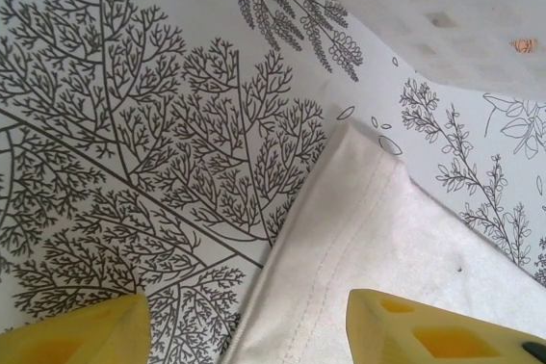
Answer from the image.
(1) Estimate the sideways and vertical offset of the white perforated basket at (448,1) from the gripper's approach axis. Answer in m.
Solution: right 0.043 m / up 0.070 m
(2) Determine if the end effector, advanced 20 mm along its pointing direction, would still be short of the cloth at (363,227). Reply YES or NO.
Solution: YES
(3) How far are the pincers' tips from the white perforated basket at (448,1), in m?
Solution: 0.084 m
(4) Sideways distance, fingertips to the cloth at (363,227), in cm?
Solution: right 3.8 cm
